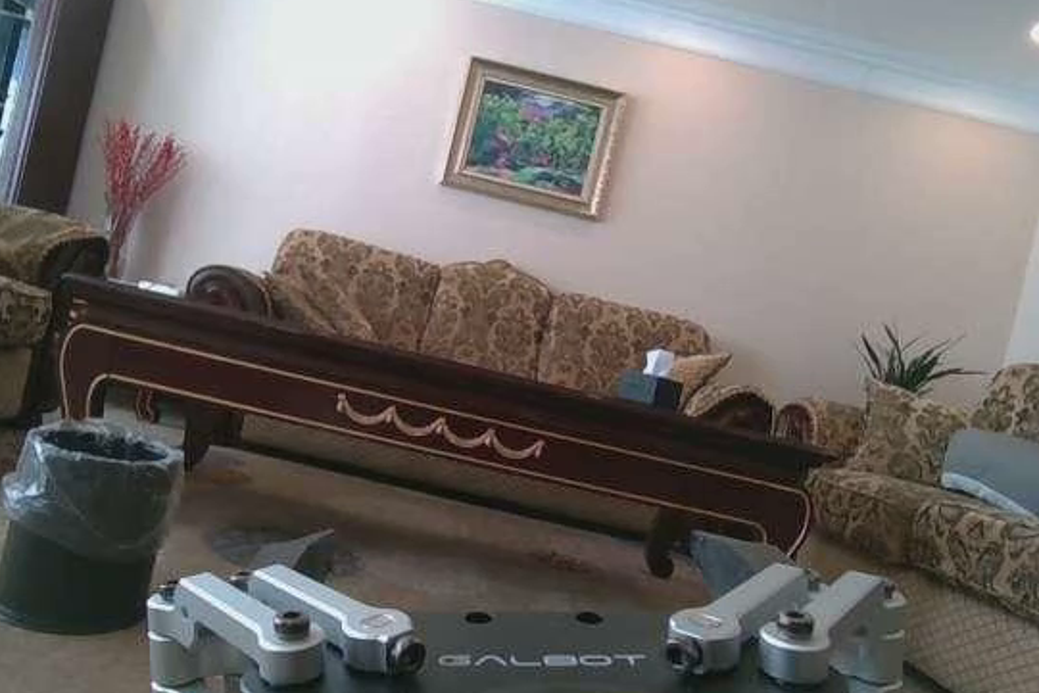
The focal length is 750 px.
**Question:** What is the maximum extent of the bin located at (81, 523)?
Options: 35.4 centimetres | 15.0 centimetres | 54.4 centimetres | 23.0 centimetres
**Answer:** 35.4 centimetres

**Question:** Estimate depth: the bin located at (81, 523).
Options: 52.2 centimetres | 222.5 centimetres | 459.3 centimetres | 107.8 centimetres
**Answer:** 107.8 centimetres

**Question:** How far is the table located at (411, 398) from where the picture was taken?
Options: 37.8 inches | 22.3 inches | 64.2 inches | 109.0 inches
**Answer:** 64.2 inches

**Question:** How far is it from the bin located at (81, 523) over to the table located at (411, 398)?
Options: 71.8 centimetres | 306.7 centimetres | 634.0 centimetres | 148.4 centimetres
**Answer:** 71.8 centimetres

